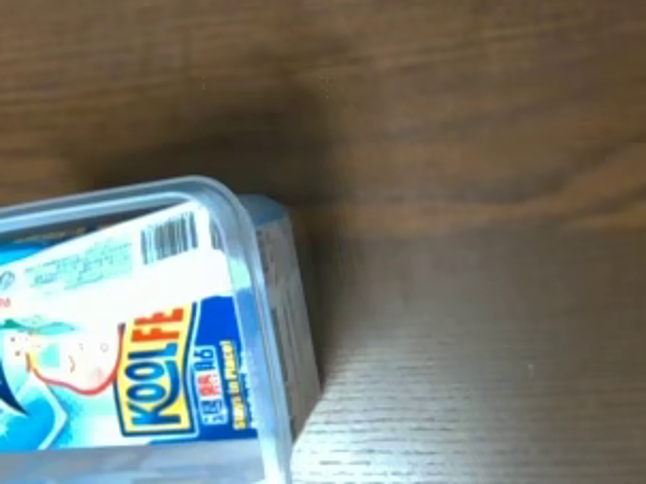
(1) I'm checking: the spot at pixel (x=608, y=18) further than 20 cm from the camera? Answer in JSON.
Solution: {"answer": true}
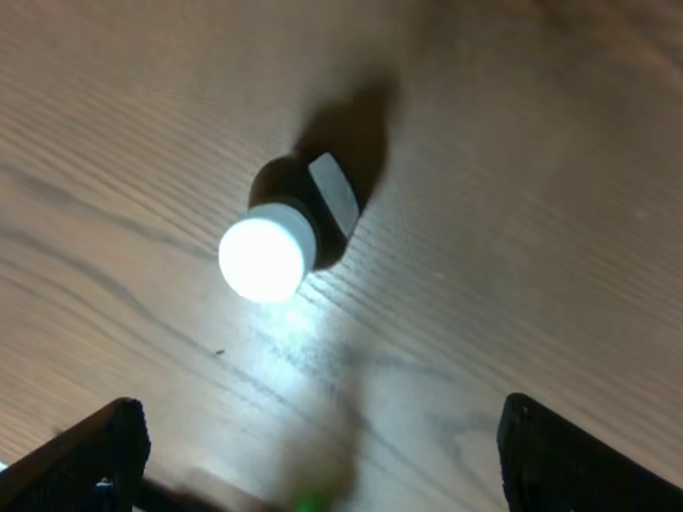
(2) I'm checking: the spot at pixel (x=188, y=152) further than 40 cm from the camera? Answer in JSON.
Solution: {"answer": false}
